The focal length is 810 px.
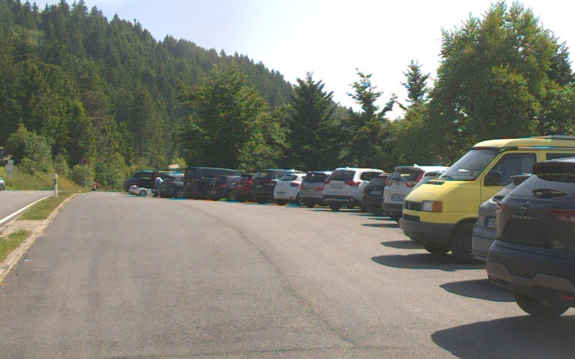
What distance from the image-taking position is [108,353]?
6775mm

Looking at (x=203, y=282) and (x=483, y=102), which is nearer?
(x=203, y=282)

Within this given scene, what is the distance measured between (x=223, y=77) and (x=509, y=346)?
5420cm

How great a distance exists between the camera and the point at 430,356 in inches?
256

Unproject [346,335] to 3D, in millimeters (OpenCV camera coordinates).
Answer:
(528, 1323, 7228)

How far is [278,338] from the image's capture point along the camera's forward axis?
715 cm

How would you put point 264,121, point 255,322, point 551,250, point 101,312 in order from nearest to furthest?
point 551,250 → point 255,322 → point 101,312 → point 264,121

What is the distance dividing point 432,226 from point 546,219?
575cm

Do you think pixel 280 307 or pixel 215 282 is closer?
pixel 280 307

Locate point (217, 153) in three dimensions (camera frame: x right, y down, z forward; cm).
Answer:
(-502, -180, 5982)

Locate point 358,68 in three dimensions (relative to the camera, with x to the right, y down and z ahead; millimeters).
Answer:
(4682, -7046, 53881)

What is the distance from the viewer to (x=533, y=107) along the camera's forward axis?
32909mm

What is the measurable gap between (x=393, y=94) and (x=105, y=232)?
118 ft

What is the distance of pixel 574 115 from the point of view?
33.5 m

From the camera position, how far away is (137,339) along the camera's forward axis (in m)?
7.30

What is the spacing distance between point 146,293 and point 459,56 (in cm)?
2697

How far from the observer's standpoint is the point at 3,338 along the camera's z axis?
7.51m

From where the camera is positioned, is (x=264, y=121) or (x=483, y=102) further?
(x=264, y=121)

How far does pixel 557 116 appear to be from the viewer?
3374cm

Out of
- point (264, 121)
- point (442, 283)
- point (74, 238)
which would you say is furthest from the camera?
point (264, 121)

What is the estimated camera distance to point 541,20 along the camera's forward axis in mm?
34524

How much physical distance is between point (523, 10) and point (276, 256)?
25.7 metres

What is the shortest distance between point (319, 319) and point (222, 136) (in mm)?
51101
